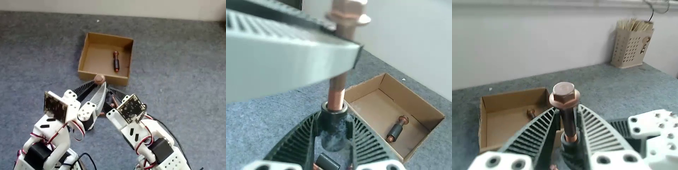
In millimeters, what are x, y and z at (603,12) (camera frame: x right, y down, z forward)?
(140, -262, 584)

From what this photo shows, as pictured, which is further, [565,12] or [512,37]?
[565,12]

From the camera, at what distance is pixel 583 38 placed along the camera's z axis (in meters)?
0.60

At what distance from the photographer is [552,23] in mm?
506

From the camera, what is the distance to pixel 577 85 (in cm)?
54.1

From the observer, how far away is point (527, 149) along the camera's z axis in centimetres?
8.5

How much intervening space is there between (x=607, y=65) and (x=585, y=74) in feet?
0.48

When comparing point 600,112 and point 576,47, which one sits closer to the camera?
point 600,112

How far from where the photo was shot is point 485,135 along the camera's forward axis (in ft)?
1.06

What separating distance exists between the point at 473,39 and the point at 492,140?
0.26m

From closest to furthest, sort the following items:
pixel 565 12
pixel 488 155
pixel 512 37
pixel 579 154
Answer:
pixel 488 155
pixel 579 154
pixel 512 37
pixel 565 12

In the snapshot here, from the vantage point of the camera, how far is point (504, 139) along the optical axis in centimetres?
33.3

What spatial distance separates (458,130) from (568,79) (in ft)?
1.16

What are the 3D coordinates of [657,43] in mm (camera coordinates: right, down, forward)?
(459, -202, 798)

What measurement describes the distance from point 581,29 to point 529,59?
0.21m

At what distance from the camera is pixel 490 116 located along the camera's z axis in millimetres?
383

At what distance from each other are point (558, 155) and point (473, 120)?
0.21 meters

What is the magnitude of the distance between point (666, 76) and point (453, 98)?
749mm

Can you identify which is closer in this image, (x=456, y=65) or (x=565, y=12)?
(x=456, y=65)

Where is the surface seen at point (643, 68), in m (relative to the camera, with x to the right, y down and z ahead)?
(0.343, -0.071, 0.703)

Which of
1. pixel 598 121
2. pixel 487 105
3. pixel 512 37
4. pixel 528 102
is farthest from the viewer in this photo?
pixel 512 37

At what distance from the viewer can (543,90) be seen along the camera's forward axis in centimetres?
41.8

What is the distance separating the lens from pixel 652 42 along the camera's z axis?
777mm
